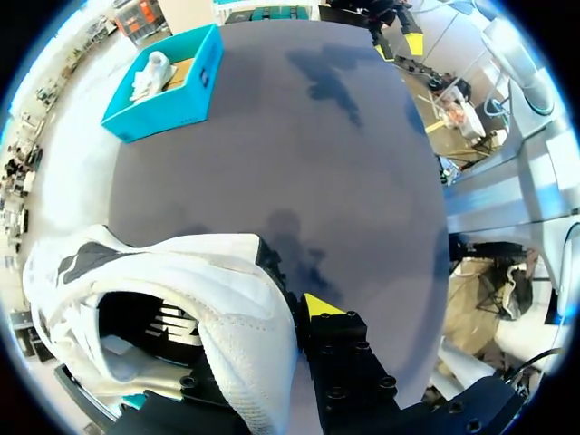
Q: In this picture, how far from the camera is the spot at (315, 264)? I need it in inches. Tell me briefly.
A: Along the camera's viewing axis, the spot at (315, 264) is 15.1in out.
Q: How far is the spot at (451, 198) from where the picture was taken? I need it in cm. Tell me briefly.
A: Along the camera's viewing axis, the spot at (451, 198) is 61.6cm out.
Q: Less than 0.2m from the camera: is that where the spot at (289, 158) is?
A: No.
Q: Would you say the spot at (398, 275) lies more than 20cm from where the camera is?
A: Yes.
